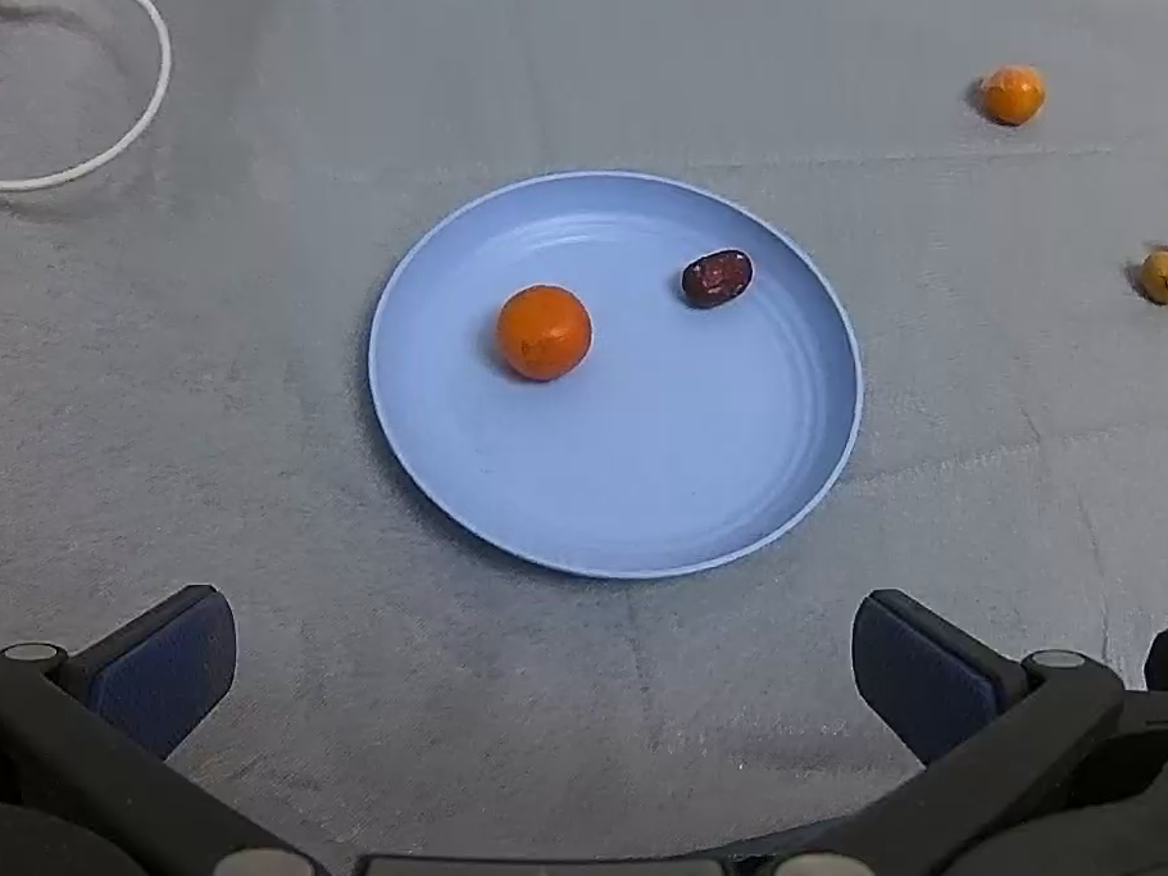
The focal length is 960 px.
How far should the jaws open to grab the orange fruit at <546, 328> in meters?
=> 0.038
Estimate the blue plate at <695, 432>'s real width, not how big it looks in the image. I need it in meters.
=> 0.200
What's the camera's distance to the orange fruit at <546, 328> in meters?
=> 0.378
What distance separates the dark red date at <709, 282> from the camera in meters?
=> 0.409
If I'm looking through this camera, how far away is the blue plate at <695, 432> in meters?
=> 0.382
